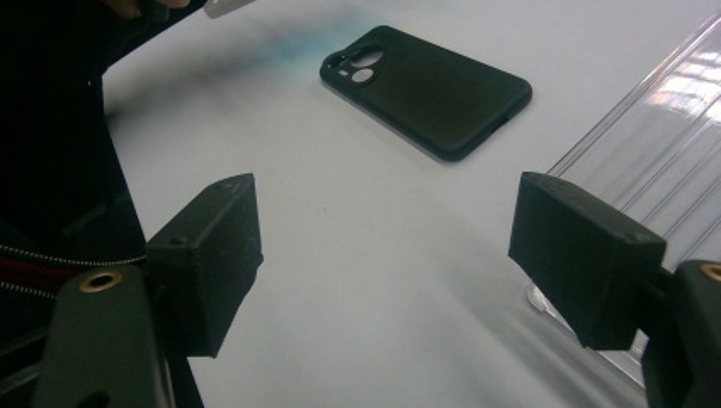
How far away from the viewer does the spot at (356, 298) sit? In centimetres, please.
about 19 cm
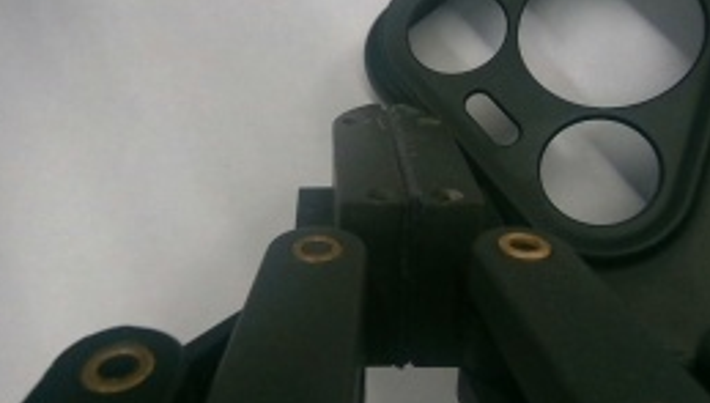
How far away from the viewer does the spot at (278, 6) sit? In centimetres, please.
about 13 cm
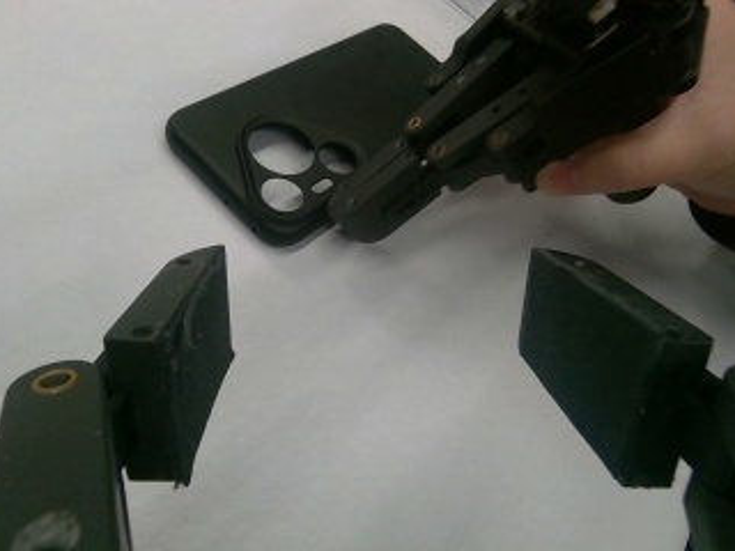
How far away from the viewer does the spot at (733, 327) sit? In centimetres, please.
about 28 cm
